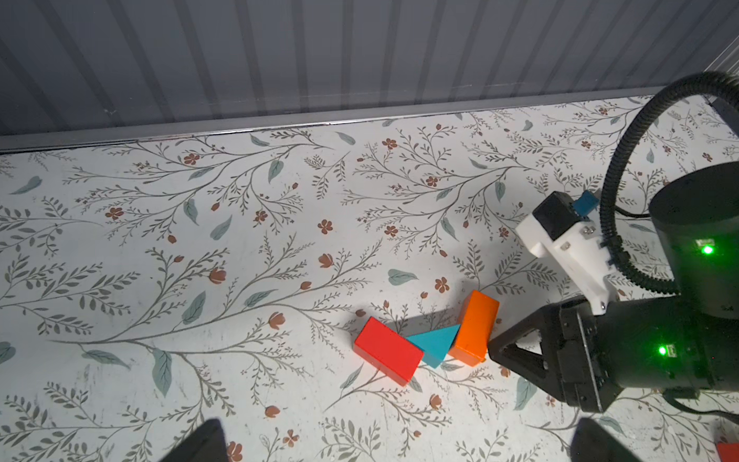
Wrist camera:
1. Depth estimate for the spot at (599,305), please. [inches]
I'd say 9.9 in.
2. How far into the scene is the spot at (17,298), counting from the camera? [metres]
Estimated at 0.338 m.
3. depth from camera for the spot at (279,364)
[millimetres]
It's roughly 327 mm from the lens.
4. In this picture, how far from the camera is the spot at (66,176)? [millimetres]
403 mm from the camera.
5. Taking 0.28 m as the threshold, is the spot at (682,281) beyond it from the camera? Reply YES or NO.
NO.
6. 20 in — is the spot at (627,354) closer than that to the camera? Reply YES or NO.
YES.
